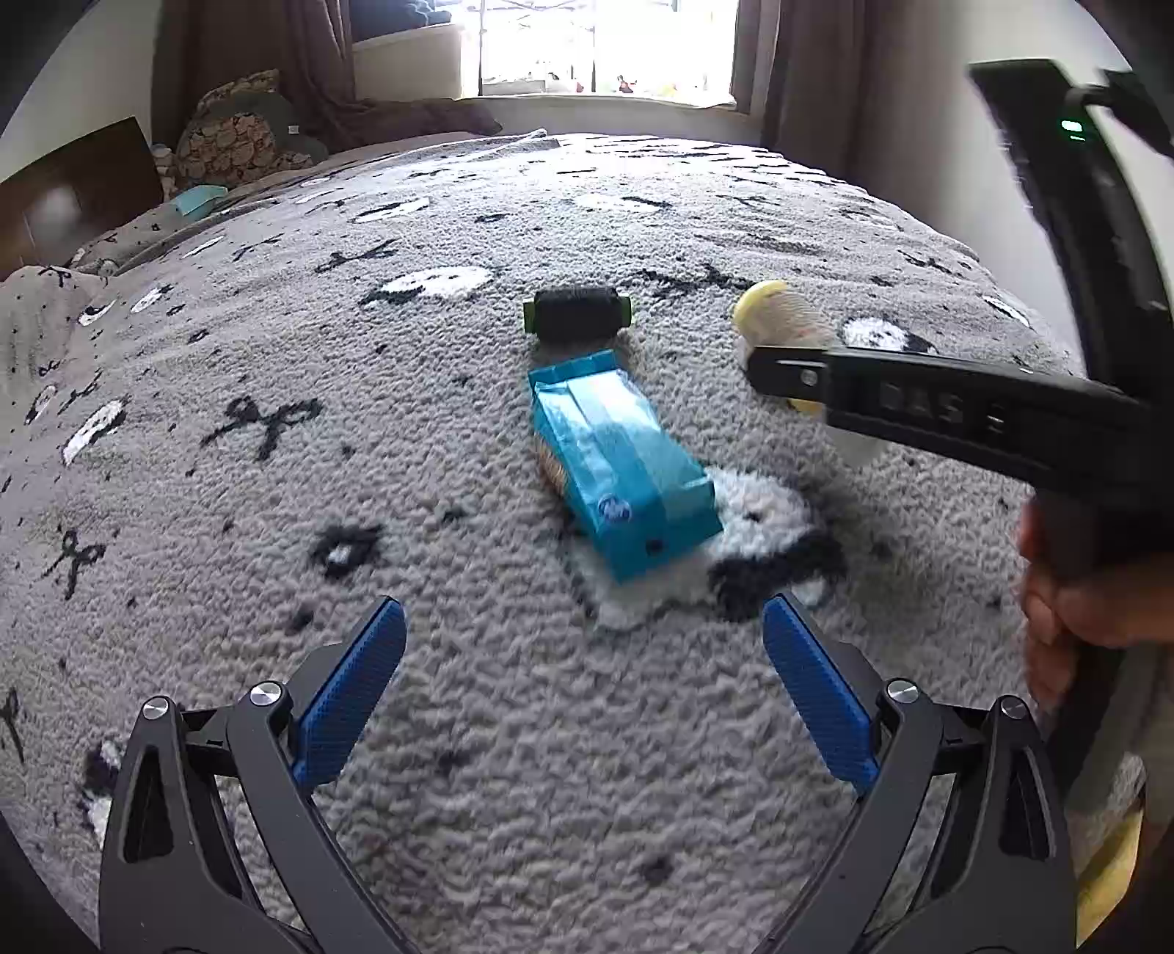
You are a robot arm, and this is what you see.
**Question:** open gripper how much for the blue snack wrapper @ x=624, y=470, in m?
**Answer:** 0.041 m

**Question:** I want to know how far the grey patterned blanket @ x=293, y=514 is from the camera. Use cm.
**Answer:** 14.8 cm

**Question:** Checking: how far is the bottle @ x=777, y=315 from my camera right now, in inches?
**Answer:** 6.2 in

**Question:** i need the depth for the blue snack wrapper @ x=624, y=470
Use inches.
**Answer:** 5.6 in

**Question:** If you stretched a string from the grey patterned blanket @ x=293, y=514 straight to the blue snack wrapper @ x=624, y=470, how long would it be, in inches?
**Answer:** 5.0 in

